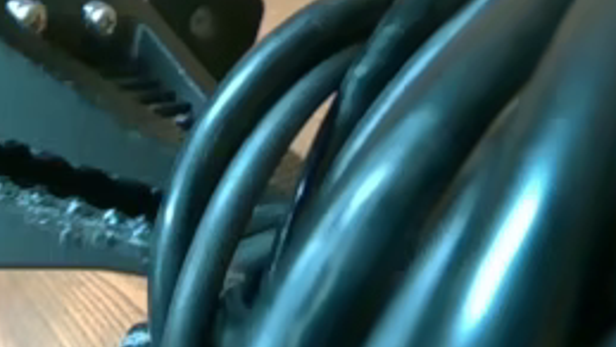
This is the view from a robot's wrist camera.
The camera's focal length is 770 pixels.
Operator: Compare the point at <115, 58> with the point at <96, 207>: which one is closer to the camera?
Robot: the point at <96, 207>
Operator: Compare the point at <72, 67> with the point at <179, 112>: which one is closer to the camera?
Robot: the point at <72, 67>
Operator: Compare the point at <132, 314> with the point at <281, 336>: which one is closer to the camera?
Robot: the point at <281, 336>
